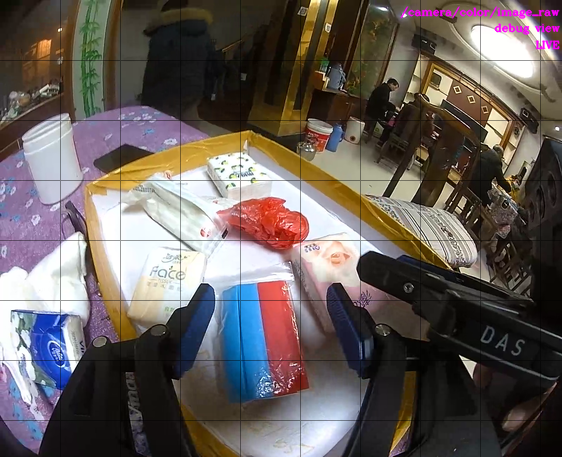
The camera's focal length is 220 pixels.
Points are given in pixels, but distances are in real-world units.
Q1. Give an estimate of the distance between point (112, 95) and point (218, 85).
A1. 204cm

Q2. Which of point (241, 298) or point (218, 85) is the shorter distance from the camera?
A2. point (241, 298)

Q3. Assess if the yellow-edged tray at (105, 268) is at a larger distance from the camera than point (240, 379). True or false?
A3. true

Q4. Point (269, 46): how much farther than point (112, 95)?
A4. 66cm

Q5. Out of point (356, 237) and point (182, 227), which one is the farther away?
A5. point (356, 237)

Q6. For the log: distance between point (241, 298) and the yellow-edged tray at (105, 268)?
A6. 9cm

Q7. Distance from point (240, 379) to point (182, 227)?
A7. 13cm

